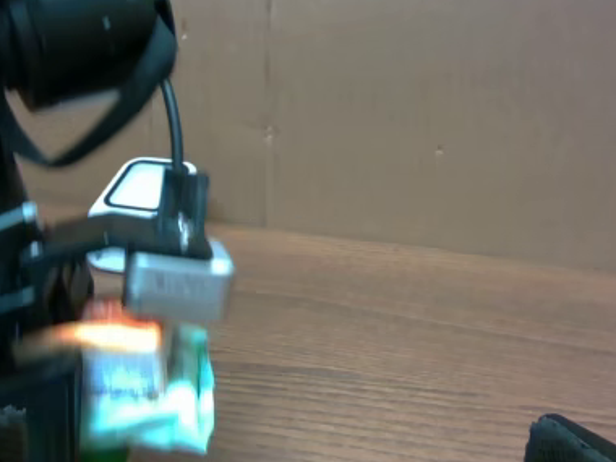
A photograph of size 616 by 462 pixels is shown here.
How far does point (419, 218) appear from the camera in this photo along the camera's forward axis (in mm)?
616

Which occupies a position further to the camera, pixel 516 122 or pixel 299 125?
pixel 299 125

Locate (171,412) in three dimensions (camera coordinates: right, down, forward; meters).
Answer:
(-0.052, 0.069, 0.195)

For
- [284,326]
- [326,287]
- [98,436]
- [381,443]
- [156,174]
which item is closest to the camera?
[98,436]

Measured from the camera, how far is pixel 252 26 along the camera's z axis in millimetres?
572

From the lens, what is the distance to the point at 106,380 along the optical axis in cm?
18.6

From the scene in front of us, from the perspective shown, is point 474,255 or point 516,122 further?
point 474,255

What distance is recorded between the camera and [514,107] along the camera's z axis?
55.3cm

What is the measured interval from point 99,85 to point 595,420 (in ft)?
1.252

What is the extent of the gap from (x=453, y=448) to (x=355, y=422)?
0.211 feet

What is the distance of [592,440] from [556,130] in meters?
0.534

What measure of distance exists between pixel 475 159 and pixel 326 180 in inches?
6.50

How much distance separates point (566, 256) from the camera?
0.600m

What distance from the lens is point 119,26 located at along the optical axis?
0.188 m

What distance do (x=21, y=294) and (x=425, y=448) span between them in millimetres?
269

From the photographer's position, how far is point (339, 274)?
551 millimetres

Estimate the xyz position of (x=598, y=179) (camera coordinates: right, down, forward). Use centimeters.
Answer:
(30.2, -5.3, 56.3)

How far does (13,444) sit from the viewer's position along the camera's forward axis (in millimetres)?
89

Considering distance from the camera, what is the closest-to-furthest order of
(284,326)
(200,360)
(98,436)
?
(98,436) < (200,360) < (284,326)

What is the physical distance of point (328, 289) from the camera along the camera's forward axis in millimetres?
524

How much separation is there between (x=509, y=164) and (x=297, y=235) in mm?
249

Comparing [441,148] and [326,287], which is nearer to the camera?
[326,287]

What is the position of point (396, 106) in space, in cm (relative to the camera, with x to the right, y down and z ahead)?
(9.4, -13.3, 57.4)
